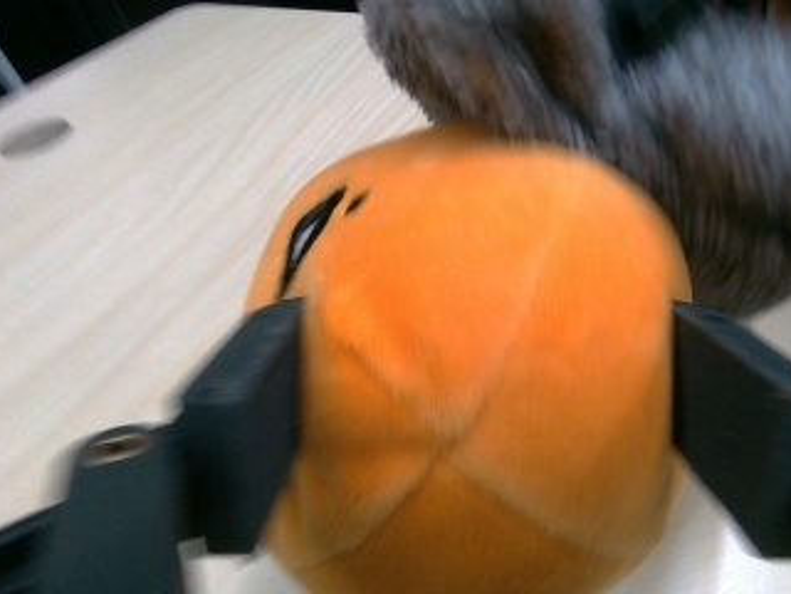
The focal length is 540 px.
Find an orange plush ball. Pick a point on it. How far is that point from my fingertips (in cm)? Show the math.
Where the fingertips would meet: at (480, 333), depth ≈ 11.4 cm
Orange plush ball: at (473, 372), depth ≈ 7.6 cm
Ahead = object depth - fingertip depth = 7.6 - 11.4 = -3.8 cm
Right of the fingertips ≈ -0.4 cm
Down from the fingertips ≈ 0.3 cm
Total distance = √(ahead² + right² + down²) = √((-3.8)² + (-0.4)² + 0.3²) = 3.8 cm
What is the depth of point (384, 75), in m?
0.390
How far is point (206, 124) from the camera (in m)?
0.367
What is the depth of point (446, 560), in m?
0.078
